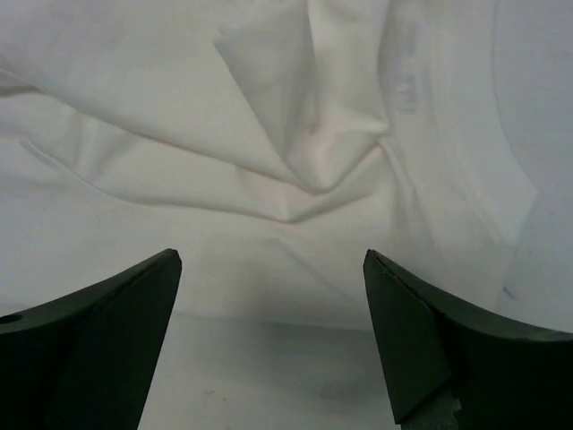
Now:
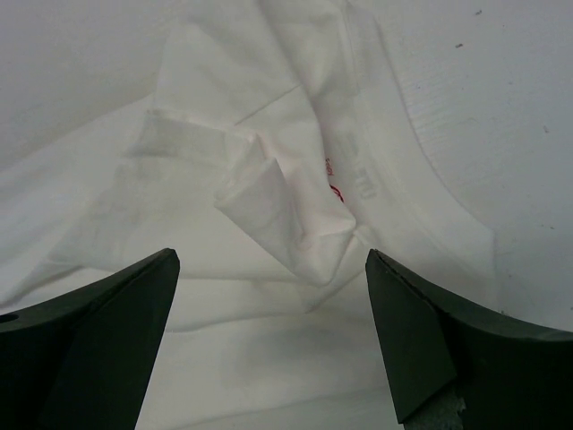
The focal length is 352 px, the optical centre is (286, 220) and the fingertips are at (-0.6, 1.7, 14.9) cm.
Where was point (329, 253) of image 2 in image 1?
[340, 155]
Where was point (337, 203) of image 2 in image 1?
[372, 100]
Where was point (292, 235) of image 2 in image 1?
[298, 116]
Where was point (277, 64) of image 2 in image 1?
out of view
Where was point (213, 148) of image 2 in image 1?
out of view
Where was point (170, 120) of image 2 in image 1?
out of view
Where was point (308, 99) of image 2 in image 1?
out of view
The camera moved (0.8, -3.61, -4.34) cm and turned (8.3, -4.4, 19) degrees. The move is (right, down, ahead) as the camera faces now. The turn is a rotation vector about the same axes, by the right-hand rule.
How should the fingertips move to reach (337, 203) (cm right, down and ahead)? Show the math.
In image 1: (372, 100)
Lens distortion: small
Without the rotation = (372, 100) rotated by (-8.3, 4.4, -19) degrees = (362, 127)
Disparity in y = 127 − 203 = -76 px
Pixels from centre = 127 − 220 = -93 px
Depth = (focal length × move down − pixels from centre × move ahead) / disparity = (352 × (-3.61) − (-93) × (-4.34)) / (-76) = (-1270.72 − 403.62) / (-76) = -1674.34 / (-76) = 22.0 cm
Right of the camera = (x − centre x) × depth / focal length = (337 − 286) × 22.0 / 352 = 3.2 cm
Down from the camera = (y − centre y) × depth / focal length = (203 − 220) × 22.0 / 352 = -1.1 cm
From the fingertips = (right, down, depth) − fingertips = (3.2, -1.1, 22.0) − (-0.6, 1.7, 14.9) = (3.8, -2.8, 7.1) cm
Would the fingertips close on that exact spot? no
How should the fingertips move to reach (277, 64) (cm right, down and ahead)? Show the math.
In image 1: out of view, so can't triangulate
Estimated depth ≈ 23.3 cm
Right of the camera = (x − centre x) × depth / focal length = (277 − 286) × 23.3 / 352 = -0.6 cm
Down from the camera = (y − centre y) × depth / focal length = (64 − 220) × 23.3 / 352 = -10.3 cm
From the fingertips = (right, down, depth) − fingertips = (-0.6, -10.3, 23.3) − (-0.6, 1.7, 14.9) = (0.0, -12.0, 8.4) cm
Would the fingertips close on that exact spot? no
